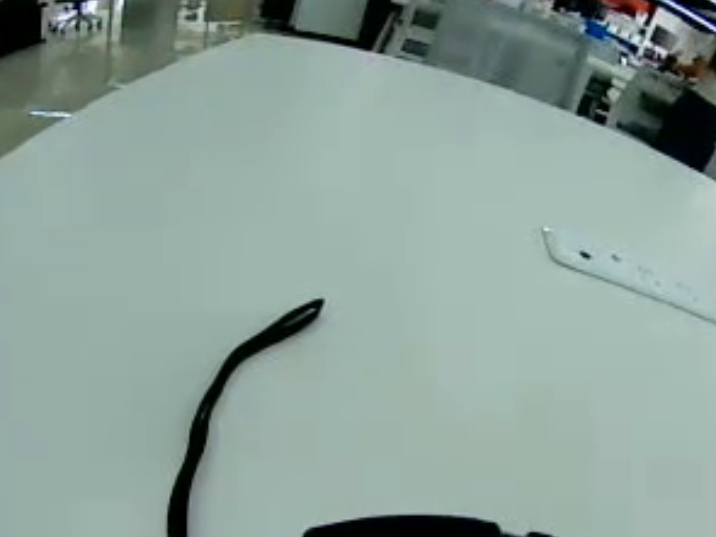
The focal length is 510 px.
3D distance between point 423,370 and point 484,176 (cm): 27.2
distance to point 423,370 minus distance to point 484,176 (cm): -22.4
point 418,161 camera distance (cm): 44.5
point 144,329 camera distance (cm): 22.0
